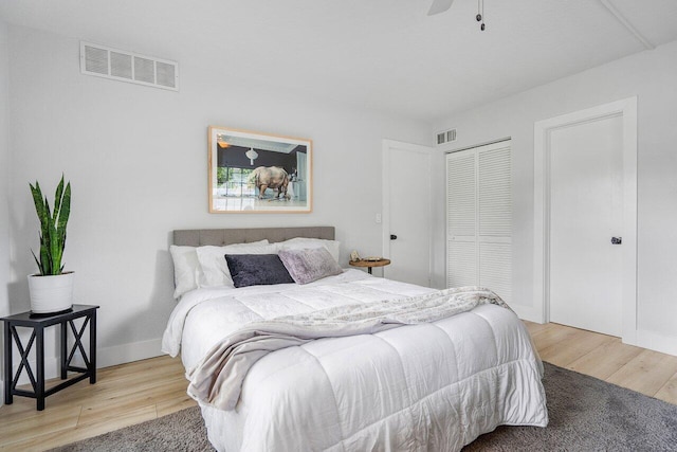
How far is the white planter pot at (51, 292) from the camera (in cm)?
215.6
